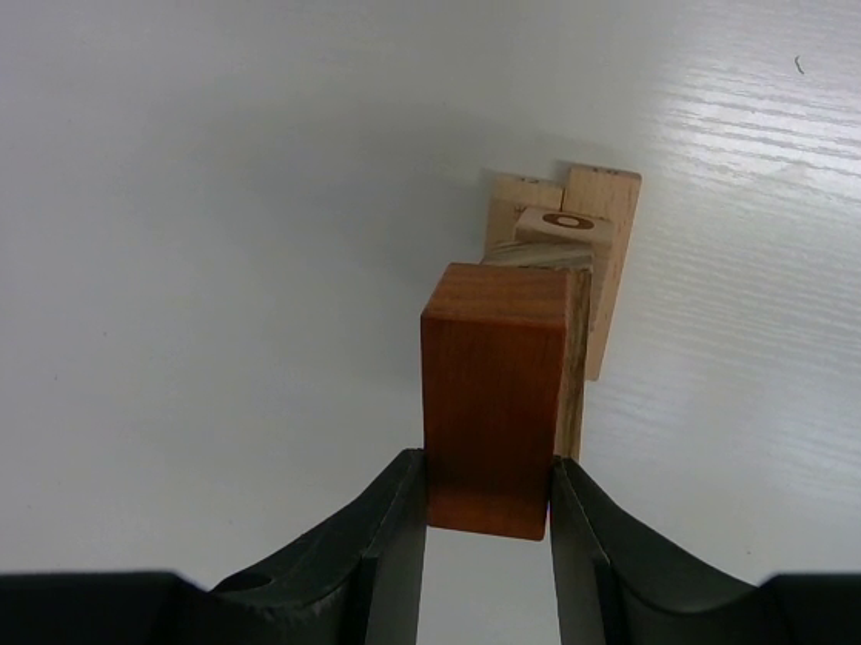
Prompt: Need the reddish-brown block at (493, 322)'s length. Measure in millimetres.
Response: about 63 mm

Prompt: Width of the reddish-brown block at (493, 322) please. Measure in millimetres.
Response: about 28 mm

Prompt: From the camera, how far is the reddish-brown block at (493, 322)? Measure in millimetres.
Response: about 120 mm

